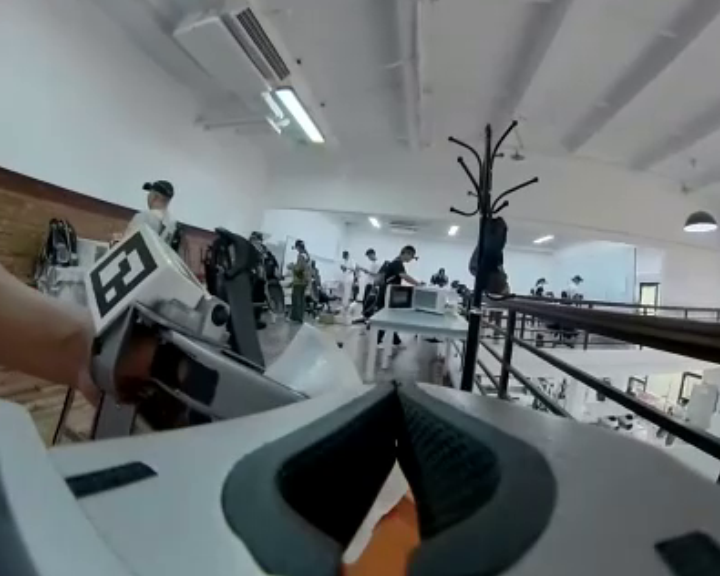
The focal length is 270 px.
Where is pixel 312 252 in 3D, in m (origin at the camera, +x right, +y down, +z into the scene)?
(-1.070, -0.781, 6.174)

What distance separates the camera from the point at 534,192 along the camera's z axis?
4.578m

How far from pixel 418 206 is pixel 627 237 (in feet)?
15.922

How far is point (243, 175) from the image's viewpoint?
16.088 feet

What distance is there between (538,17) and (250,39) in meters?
3.055

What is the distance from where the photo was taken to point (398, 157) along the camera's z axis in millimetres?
5128

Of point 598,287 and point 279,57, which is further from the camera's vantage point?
point 598,287

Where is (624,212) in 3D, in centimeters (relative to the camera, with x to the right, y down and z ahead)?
(565.6, -145.2, 422.2)

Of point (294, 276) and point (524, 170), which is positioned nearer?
point (524, 170)

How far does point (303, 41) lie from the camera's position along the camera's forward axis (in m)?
2.627

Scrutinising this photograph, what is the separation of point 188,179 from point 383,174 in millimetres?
3536

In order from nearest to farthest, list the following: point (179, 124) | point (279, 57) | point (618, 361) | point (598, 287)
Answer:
1. point (279, 57)
2. point (179, 124)
3. point (618, 361)
4. point (598, 287)

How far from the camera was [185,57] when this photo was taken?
2594 millimetres

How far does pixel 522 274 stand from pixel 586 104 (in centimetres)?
420.4

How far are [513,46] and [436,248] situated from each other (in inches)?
171.74

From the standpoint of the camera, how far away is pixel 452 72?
9.743ft

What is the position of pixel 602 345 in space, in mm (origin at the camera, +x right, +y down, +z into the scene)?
(5654, 1580, 5149)

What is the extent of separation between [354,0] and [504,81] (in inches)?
93.13

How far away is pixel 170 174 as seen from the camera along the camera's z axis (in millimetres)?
3461

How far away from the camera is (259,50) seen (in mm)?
2033

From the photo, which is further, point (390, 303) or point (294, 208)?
point (294, 208)

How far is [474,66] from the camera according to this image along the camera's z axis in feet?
9.127

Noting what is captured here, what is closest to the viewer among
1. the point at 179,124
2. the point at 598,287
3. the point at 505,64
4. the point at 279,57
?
the point at 279,57
